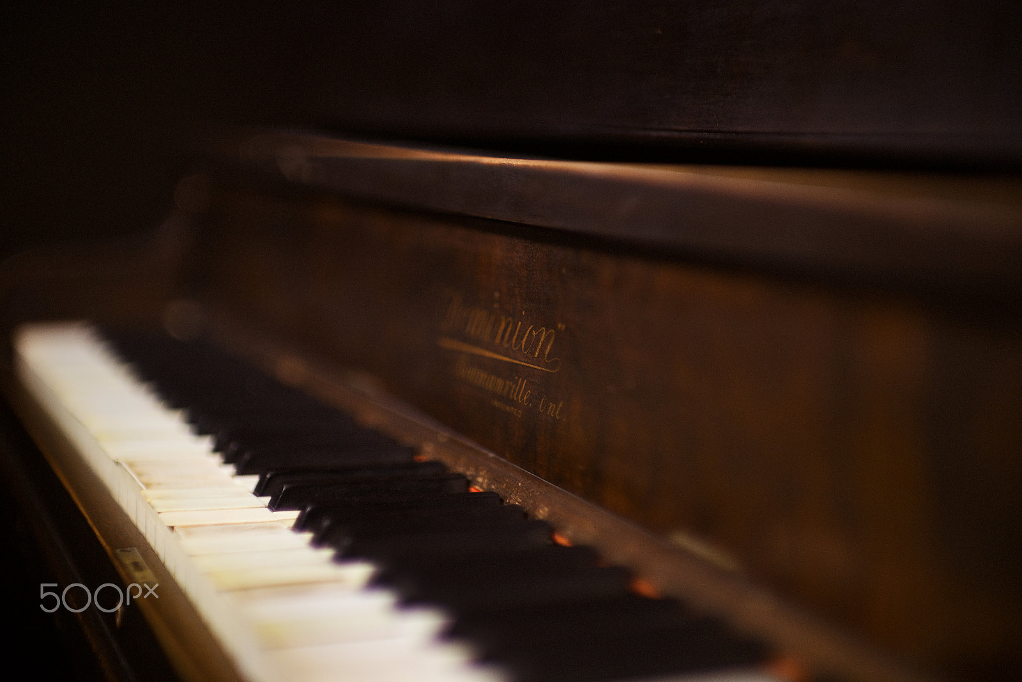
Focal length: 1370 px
- width of the black piano key at (448, 543) in scene: 0.9 cm
- nearer the camera, the white piano key at (263, 557) or the gold script logo: The white piano key
- the black piano key at (448, 543) estimated length: 8.1 cm
- the black piano key at (448, 543) z distance from camera: 52.4 cm
